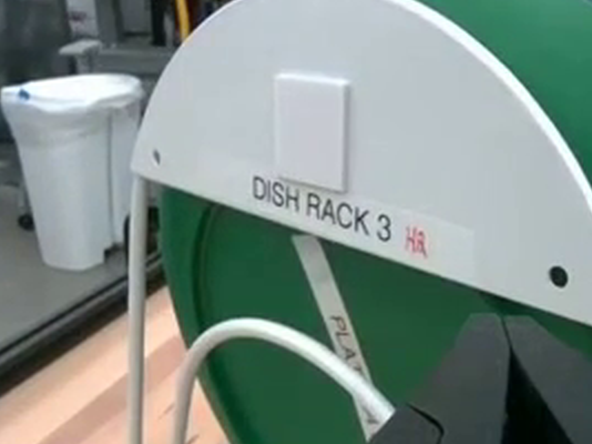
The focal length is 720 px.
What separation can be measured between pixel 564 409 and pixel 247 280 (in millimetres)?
172

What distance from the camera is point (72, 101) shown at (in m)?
2.78

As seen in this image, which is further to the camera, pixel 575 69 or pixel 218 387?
pixel 218 387

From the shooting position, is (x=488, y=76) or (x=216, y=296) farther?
(x=216, y=296)

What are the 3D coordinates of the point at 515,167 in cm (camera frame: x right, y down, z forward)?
(4.3, -1.1, 13.6)

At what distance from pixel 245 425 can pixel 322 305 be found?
0.287 feet

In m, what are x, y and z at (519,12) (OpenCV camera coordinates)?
(0.045, -0.042, 0.139)

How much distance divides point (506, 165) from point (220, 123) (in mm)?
93

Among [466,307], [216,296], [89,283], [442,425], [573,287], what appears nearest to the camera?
[442,425]

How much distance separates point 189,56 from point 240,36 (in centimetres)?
2.4

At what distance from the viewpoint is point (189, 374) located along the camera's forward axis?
0.774 feet

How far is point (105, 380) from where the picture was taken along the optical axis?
0.49 m

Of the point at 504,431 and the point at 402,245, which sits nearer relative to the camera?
the point at 504,431

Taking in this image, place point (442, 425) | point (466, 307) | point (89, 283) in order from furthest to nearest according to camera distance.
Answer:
1. point (89, 283)
2. point (466, 307)
3. point (442, 425)

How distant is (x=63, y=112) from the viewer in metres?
2.74

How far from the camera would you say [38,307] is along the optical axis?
8.732 feet

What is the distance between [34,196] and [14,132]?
0.872 feet

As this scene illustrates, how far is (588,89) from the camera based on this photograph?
130 mm

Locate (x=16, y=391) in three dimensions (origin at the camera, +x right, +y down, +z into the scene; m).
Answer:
(-0.166, 0.104, 0.481)

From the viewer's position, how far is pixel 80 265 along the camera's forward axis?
302.7cm

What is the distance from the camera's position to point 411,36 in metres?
0.15

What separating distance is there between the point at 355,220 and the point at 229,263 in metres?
0.08

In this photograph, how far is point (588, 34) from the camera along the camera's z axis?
0.13m
